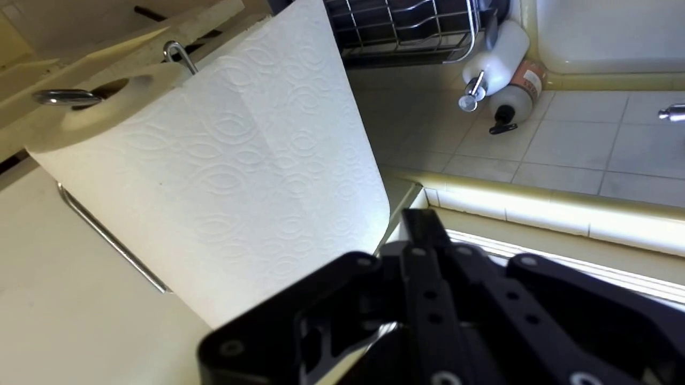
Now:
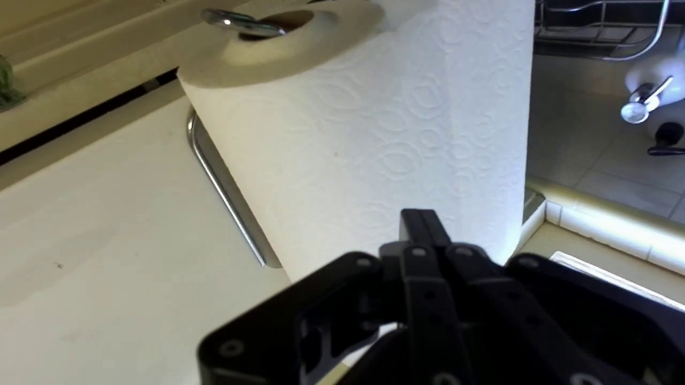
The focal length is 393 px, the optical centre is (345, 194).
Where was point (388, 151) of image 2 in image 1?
[209, 173]
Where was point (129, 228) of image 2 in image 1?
[18, 281]
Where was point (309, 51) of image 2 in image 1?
[119, 111]
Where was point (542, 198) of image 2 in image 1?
[420, 186]
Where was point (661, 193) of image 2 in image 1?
[506, 163]
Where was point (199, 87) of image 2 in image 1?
[38, 152]
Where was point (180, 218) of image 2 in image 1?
[67, 264]
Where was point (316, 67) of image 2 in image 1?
[121, 123]
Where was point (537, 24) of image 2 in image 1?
[393, 41]
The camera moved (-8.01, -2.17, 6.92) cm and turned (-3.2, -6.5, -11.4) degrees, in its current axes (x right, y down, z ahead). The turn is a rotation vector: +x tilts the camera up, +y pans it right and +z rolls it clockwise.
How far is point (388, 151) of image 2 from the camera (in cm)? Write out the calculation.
Match in image 1: (209, 173)
Lens distortion: small
Corrected for the turn = (209, 173) rotated by (3.2, 6.5, 11.4) degrees = (265, 130)
Shift in x = 265 − 388 = -123 px
Pixels from centre = 265 − 345 = -80 px
Depth = (focal length × move right − pixels from centre × move ahead) ÷ shift = (393 × (-8.01) − (-80) × 6.92) ÷ (-123) = (-3147.93 − (-553.6)) ÷ (-123) = -2594.33 ÷ (-123) = 21.1 cm
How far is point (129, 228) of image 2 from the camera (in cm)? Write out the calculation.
Match in image 1: (18, 281)
Lens distortion: small
Corrected for the turn = (18, 281) rotated by (3.2, 6.5, 11.4) degrees = (81, 196)
Shift in x = 81 − 129 = -48 px
Pixels from centre = 81 − 345 = -264 px
Depth = (focal length × move right − pixels from centre × move ahead) ÷ shift = (393 × (-8.01) − (-264) × 6.92) ÷ (-48) = (-3147.93 − (-1826.88)) ÷ (-48) = -1321.05 ÷ (-48) = 27.5 cm
